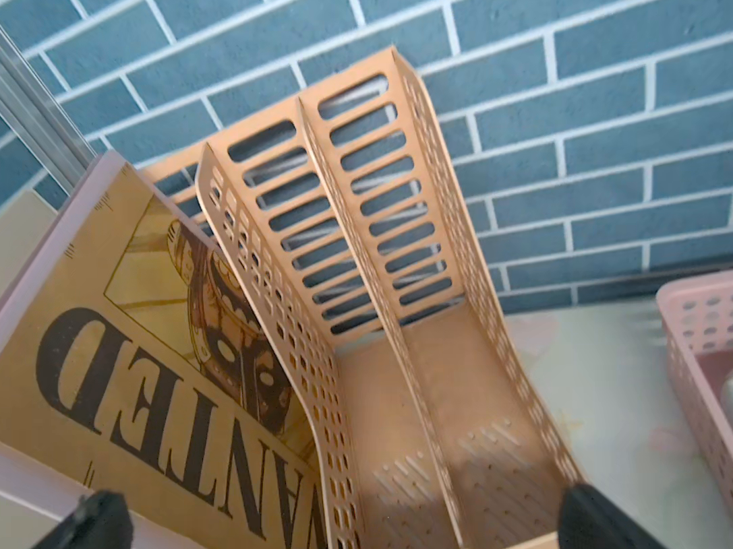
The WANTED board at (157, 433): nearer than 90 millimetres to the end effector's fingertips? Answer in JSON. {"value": false}
